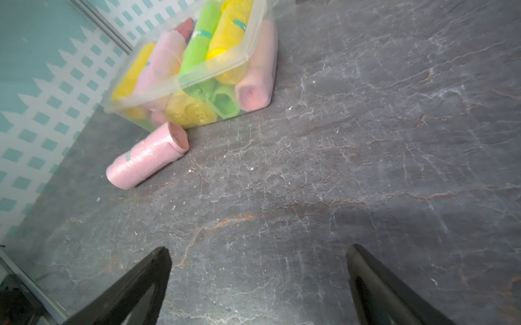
Where do I need to move, side to side and up and down, to be pointing at the storage box at pixel <221, 83>? Answer in mm. Leave out the unit. Positive means right and down.
-47, -63
Project the fingertip-to-paler pink roll at pixel <163, 147> vector onto the approach axis: how long is it? Answer in mm. Leave out the unit.
195
Still short of the yellow roll at pixel <228, 34> after the jaws advance 400 mm straight ahead?
No.
I need to know whether the green roll at pixel <221, 99> is less than 400 mm from the hand's fingertips.
Yes.
In the wrist image, what vertical offset does the yellow roll at pixel <228, 34> have from the end effector's pointing axis? Answer in mm. Leave out the unit. Positive means down.
-114
